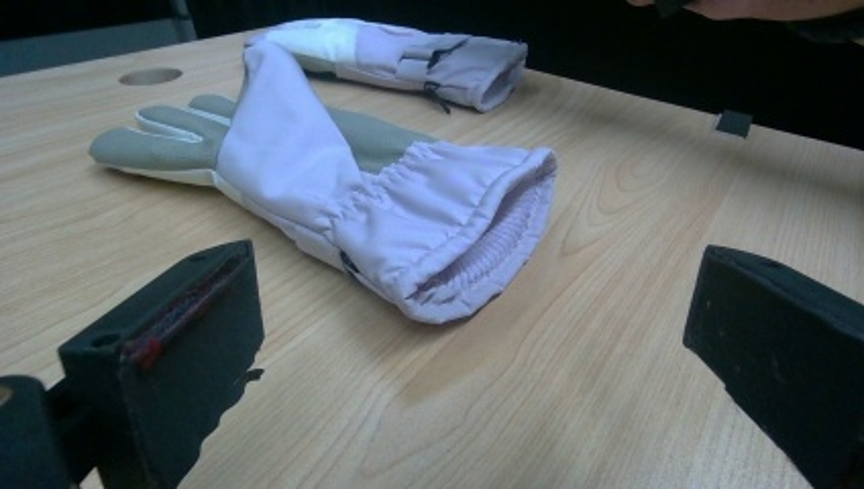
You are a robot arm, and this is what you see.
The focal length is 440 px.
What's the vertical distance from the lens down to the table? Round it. 13 cm
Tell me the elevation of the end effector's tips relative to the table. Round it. 5 cm
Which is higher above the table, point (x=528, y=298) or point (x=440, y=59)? Point (x=440, y=59)
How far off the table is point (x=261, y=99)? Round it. 5 cm
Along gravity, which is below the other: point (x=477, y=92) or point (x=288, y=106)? Point (x=477, y=92)
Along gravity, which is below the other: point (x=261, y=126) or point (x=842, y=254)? Point (x=842, y=254)
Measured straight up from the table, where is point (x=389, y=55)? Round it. 3 cm
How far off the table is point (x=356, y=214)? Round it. 3 cm
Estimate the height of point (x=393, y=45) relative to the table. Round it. 3 cm
